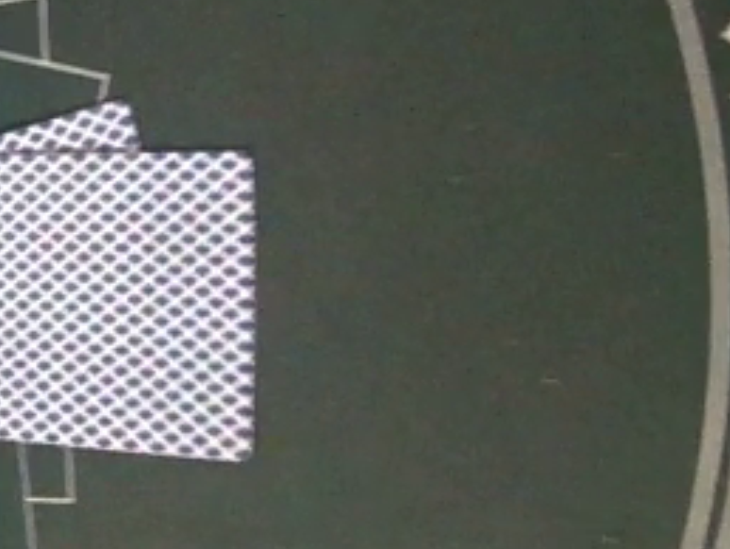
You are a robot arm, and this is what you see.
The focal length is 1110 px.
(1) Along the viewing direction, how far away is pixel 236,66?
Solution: 0.220 metres
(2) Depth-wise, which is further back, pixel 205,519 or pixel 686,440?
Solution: pixel 205,519
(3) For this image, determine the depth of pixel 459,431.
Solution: 0.209 metres
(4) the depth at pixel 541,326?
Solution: 0.203 metres
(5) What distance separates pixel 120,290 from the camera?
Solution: 0.231 metres
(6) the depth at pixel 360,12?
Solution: 0.211 metres
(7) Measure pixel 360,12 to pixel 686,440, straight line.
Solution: 0.097 metres
